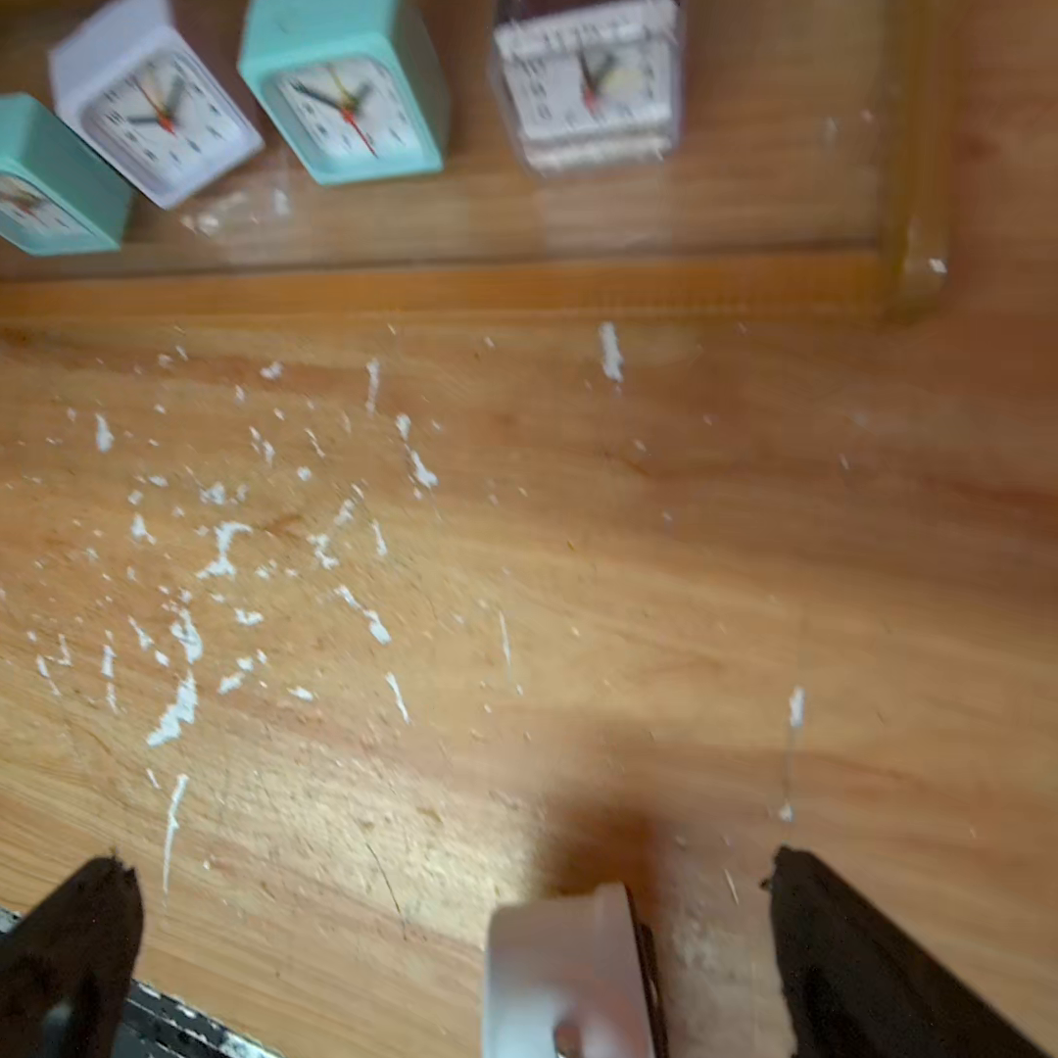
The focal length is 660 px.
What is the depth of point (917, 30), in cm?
21.2
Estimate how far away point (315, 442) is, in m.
0.302
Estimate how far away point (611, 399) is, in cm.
26.2
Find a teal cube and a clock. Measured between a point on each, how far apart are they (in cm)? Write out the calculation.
Teal cube: pixel (1, 158), depth ≈ 27.1 cm
Clock: pixel (145, 97), depth ≈ 26.8 cm
Offset across the image ≈ 6.4 cm
Depth offset = 27.1 − 26.8 = 0.3 cm
Straight-line distance = √(offset across the image² + depth offset²) = √(6.4² + 0.3²) = 6.4 cm
